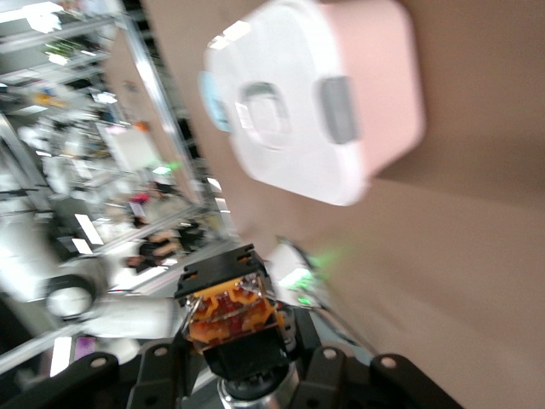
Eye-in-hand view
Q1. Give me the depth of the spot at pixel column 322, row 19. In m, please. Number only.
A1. 0.288

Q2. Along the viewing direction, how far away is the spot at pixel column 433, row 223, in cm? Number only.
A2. 48.7

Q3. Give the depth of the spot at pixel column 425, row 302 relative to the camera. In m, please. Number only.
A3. 0.582

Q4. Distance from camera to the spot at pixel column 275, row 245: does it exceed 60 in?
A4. no

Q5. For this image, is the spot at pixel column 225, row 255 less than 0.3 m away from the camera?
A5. yes

